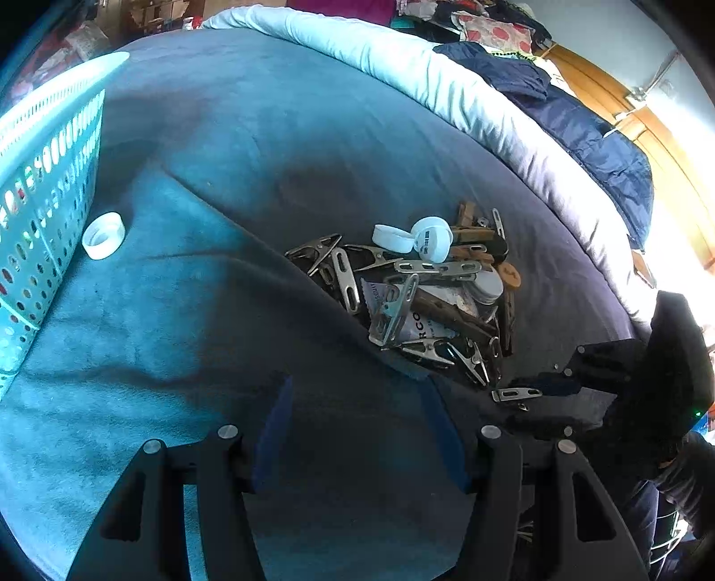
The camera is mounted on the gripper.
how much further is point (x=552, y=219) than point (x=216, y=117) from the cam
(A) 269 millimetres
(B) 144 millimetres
(B) 144 millimetres
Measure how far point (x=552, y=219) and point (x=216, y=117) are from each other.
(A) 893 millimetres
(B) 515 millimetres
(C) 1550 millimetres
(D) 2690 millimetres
(B) 515 millimetres
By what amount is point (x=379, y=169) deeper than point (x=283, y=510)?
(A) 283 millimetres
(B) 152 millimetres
(B) 152 millimetres
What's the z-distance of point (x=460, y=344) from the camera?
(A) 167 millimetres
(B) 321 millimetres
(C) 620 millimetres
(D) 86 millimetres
(A) 167 millimetres
